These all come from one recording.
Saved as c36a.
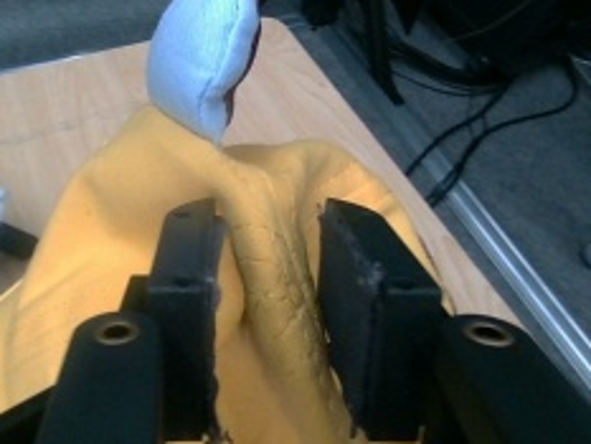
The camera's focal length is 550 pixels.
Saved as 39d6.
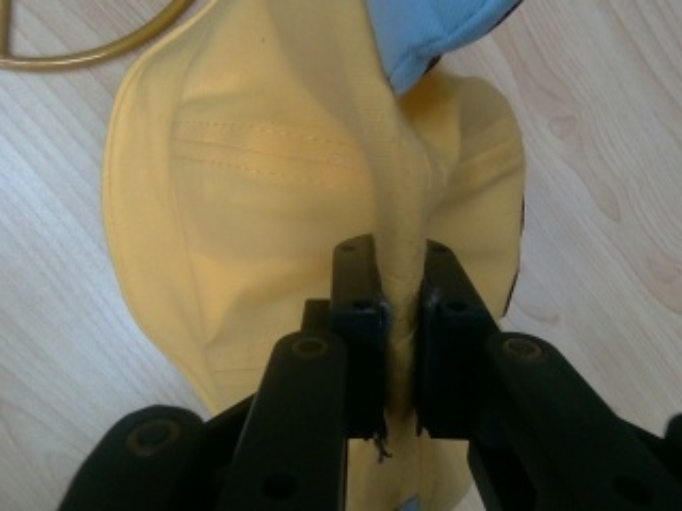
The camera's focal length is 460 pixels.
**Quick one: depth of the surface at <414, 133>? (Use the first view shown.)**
1.49 m

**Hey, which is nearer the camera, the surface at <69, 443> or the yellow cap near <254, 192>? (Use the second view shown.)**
the yellow cap near <254, 192>

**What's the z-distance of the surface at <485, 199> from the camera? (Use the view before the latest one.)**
1.43 m

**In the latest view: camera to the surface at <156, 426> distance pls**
0.06 m

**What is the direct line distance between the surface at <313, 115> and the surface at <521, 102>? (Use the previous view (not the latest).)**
1.28 m

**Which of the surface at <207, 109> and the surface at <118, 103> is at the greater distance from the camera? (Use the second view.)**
the surface at <118, 103>

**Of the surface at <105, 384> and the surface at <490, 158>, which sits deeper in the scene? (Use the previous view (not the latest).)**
the surface at <490, 158>

